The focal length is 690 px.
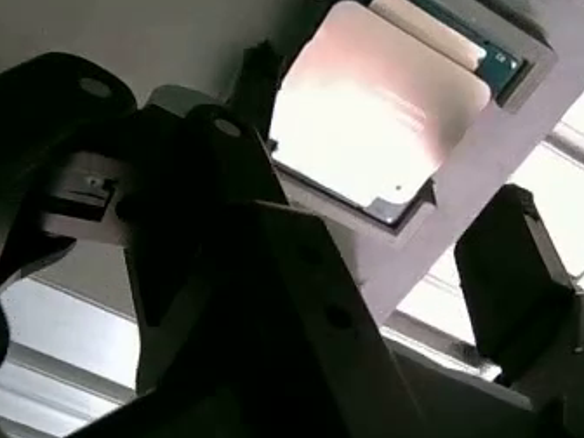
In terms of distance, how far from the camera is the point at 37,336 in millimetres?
231

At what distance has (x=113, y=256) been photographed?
20.6 centimetres

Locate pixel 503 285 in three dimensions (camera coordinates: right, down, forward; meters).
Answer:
(0.040, 0.013, 0.129)

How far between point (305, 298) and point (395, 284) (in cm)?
12.9

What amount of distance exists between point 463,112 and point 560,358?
0.071m

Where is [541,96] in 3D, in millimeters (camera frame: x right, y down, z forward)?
(63, -31, 169)

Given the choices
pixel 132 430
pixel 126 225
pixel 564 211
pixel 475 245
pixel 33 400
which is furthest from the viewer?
pixel 33 400

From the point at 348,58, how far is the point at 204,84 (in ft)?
0.132

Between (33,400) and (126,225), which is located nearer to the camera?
(126,225)

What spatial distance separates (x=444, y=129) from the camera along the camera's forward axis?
0.160m

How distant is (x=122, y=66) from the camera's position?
171mm

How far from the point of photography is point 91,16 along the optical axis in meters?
0.164

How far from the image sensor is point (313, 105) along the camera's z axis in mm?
159

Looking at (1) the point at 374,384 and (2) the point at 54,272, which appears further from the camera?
(2) the point at 54,272

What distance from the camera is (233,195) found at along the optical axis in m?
0.100

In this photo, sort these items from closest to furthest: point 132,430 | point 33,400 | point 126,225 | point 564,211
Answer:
1. point 132,430
2. point 126,225
3. point 564,211
4. point 33,400

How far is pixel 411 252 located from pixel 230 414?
0.439 ft

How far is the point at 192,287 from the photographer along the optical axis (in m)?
0.101

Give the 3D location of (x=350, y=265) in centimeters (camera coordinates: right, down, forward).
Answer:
(1.7, 1.3, 20.3)

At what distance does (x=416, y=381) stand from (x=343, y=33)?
3.50 inches

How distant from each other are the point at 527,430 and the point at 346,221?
0.098 m

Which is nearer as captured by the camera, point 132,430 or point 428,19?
point 132,430

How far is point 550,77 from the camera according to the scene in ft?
0.543
